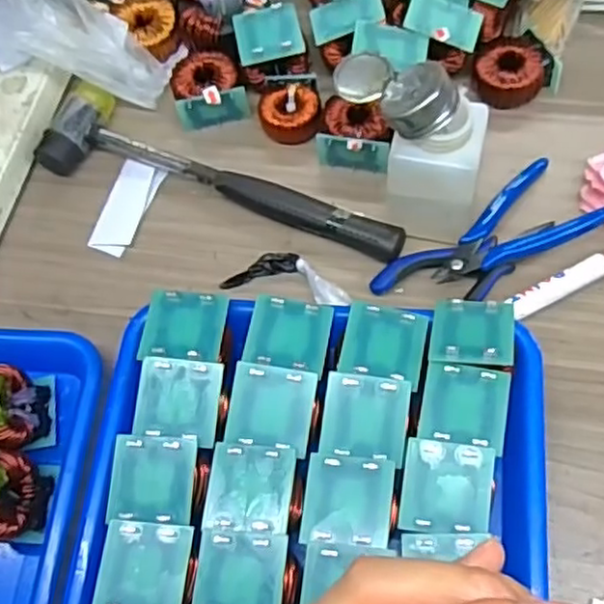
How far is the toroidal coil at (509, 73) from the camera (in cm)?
48.9
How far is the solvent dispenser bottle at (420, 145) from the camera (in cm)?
40.8
